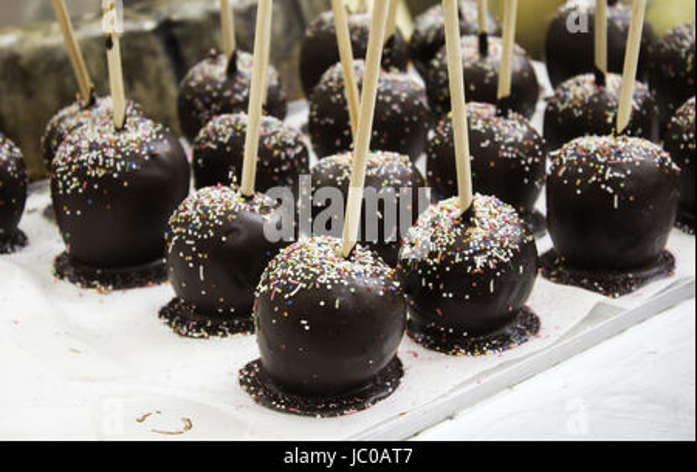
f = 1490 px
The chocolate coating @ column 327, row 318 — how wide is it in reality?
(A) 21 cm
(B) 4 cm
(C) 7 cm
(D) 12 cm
C
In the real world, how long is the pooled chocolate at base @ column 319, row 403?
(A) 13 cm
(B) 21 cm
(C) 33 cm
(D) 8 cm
D
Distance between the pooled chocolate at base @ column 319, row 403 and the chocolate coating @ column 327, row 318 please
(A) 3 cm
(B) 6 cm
B
